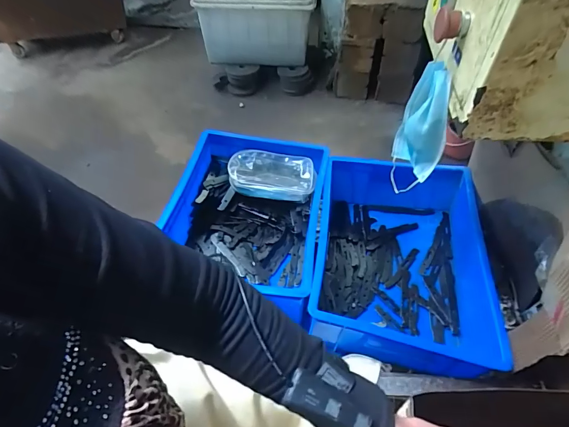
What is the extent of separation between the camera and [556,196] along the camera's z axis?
51.2 cm

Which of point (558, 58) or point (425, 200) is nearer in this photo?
point (558, 58)

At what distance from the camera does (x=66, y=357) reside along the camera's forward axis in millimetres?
221

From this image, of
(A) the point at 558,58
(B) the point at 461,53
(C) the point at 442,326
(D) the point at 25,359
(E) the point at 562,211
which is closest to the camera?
(D) the point at 25,359

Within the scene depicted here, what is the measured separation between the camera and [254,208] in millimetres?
835

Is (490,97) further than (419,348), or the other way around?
(419,348)

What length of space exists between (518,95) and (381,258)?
1.508 feet

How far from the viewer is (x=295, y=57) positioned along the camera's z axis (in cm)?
202.7

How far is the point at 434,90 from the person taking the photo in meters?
0.47

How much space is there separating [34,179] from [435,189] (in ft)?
2.52

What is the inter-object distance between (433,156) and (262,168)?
1.369ft

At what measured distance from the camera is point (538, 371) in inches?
19.82

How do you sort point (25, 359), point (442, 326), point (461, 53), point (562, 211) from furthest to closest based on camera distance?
point (442, 326), point (562, 211), point (461, 53), point (25, 359)

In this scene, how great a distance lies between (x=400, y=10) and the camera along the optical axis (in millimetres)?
1775

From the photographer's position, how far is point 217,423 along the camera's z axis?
477 mm

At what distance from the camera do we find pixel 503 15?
0.33 metres

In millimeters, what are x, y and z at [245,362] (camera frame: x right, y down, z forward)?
(-36, 137, 327)

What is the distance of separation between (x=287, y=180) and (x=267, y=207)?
8.1cm

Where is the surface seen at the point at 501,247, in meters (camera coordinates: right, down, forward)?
(0.408, 0.064, 0.671)

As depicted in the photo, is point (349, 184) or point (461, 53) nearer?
point (461, 53)

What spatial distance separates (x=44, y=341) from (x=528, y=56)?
452 mm

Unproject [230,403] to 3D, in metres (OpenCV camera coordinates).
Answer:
(-0.076, 0.266, 0.500)

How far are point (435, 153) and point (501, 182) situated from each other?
202 mm
